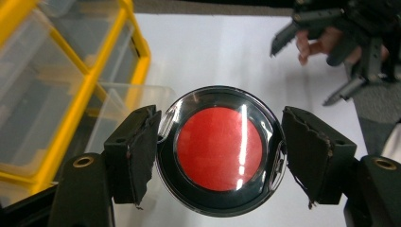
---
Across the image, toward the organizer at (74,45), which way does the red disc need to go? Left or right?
left

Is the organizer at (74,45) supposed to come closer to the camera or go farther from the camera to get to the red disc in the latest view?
closer

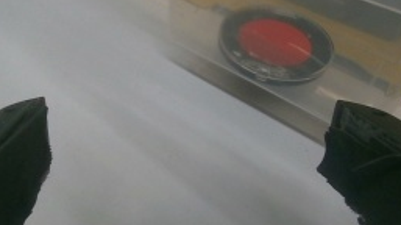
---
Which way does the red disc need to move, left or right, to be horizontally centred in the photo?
left

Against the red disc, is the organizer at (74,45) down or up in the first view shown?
up

